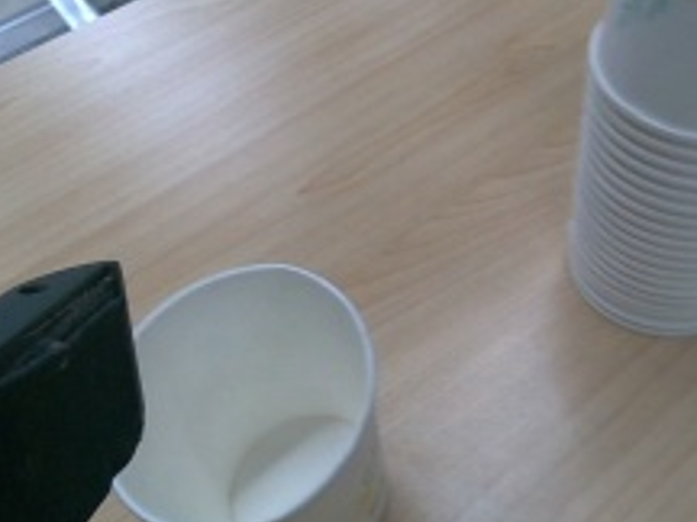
* **the spot at pixel 676,207–the single white paper cup @ 262,414 distance:** 6.2 in.
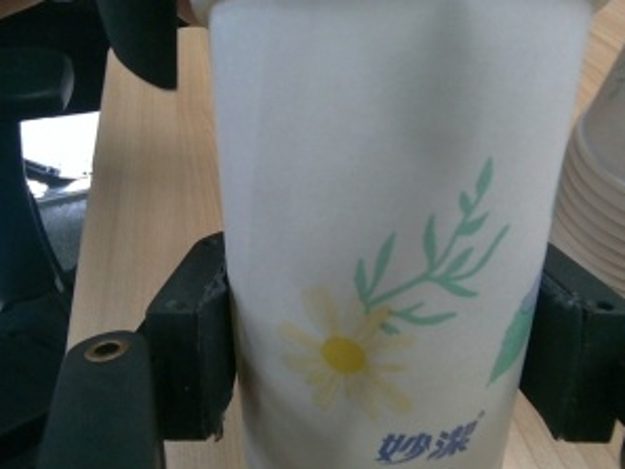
* **the cup @ 388,223–the spot at pixel 226,350 distance:** 1.5 in.
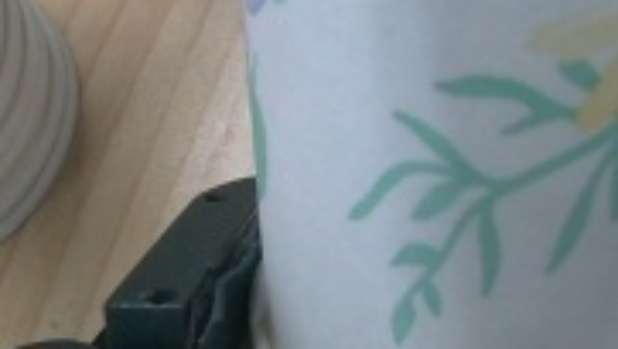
* **the spot at pixel 305,63–the white paper cup @ 541,176 distance:** 0.6 in.
